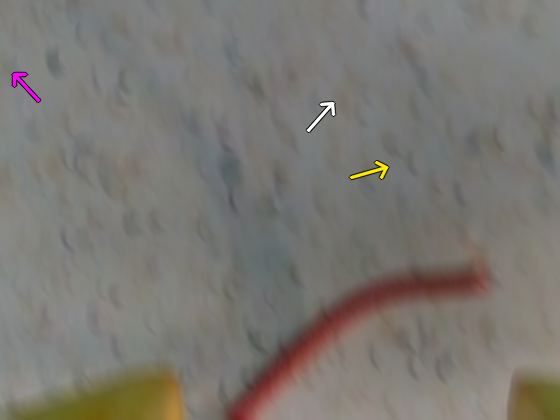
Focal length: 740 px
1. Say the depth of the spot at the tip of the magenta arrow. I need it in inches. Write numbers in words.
six inches
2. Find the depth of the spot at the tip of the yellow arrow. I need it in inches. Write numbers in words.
five inches
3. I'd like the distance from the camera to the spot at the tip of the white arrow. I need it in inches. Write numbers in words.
five inches
